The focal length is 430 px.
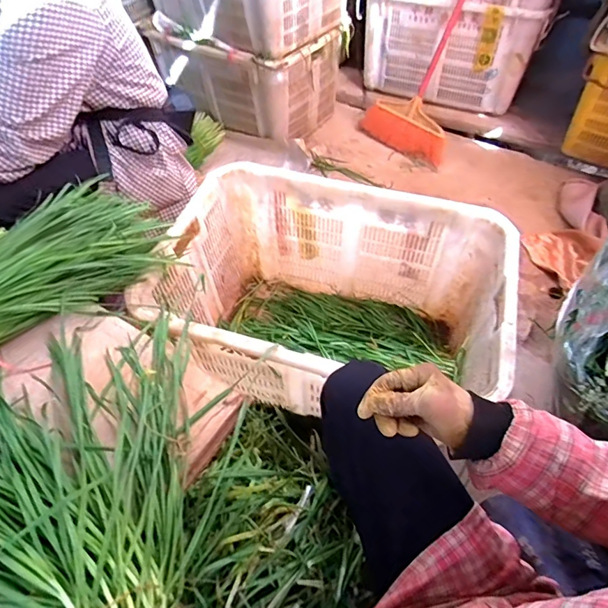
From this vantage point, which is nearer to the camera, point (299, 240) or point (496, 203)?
point (299, 240)

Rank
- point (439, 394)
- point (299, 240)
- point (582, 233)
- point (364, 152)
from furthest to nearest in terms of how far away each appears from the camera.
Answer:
1. point (364, 152)
2. point (582, 233)
3. point (299, 240)
4. point (439, 394)

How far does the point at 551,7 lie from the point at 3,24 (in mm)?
1405

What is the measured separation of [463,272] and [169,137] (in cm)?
74.9

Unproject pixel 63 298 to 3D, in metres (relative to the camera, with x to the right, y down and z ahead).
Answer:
(-0.370, -0.008, 0.658)

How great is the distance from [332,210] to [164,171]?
401 mm

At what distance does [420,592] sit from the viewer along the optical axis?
1.506ft

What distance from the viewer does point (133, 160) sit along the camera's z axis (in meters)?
0.953

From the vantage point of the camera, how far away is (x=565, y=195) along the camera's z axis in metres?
1.426

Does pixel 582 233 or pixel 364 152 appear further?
pixel 364 152

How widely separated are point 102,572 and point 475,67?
1714mm

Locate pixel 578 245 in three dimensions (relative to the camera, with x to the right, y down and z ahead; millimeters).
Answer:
(796, -169, 1242)

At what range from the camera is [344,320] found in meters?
1.089

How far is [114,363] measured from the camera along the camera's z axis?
0.628 meters

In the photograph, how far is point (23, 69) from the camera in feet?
2.386

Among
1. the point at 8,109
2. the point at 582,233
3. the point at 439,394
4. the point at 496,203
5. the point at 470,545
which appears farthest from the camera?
the point at 496,203

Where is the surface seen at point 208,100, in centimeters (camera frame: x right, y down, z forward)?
(-34.9, -74.3, 156.0)

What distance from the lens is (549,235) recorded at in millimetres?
1275

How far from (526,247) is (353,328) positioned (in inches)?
24.52

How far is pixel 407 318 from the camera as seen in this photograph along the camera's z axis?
111.1 centimetres

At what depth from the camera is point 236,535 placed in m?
0.595

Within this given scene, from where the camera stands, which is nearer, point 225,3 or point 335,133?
point 225,3

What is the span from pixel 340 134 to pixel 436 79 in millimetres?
394
